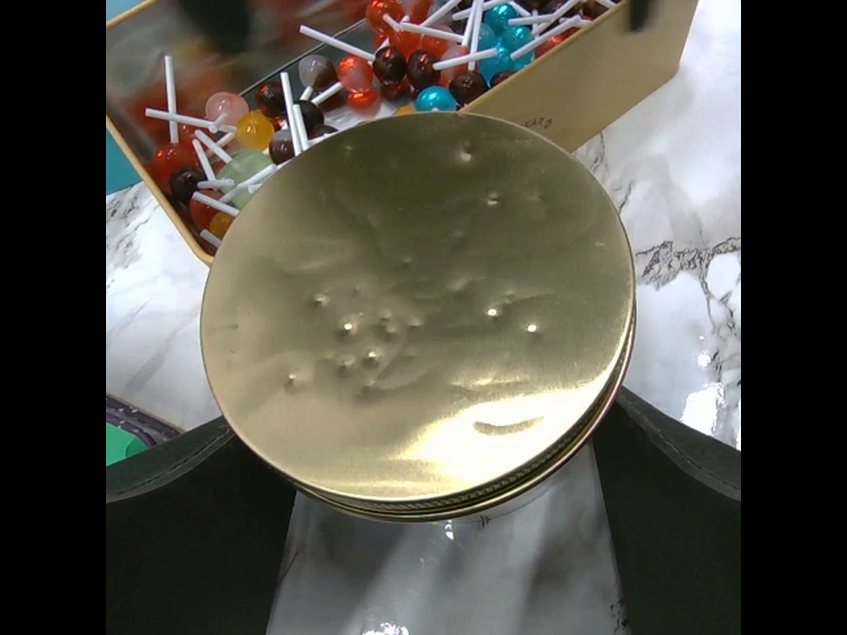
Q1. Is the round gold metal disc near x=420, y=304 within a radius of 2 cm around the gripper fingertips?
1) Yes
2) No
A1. 2

